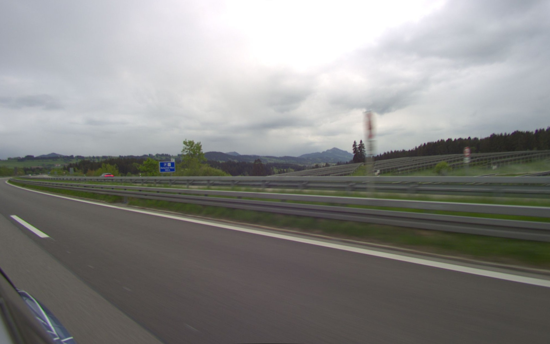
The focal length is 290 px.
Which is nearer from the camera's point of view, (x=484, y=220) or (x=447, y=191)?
(x=484, y=220)

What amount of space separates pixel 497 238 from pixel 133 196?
14904 millimetres

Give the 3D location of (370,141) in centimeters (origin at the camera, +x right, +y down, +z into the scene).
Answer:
(275, -79, 788)

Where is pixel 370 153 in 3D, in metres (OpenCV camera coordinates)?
(2.76, -0.47, 7.88)

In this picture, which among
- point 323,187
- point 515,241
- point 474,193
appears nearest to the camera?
point 515,241

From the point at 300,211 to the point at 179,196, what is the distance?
6181 millimetres

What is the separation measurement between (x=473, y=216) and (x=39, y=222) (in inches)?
478

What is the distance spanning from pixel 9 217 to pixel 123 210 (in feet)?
12.7

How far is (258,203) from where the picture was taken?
875cm

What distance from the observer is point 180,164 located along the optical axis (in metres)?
67.8

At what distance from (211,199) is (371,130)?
5945mm

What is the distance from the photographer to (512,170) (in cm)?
7595

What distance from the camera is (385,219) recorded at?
6.24 m

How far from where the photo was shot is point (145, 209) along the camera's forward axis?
1290 cm

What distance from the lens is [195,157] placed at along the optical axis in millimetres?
69679

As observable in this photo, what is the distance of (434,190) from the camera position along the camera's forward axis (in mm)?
8237

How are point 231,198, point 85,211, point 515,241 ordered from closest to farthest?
point 515,241 < point 231,198 < point 85,211

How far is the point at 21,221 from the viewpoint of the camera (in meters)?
9.81

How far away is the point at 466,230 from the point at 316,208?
323 cm

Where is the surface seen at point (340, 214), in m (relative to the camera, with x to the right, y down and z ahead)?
(1.69, 1.02, 6.98)

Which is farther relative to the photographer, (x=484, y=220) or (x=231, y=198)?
(x=231, y=198)

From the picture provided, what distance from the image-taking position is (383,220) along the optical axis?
627cm

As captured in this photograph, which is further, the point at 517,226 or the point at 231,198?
the point at 231,198
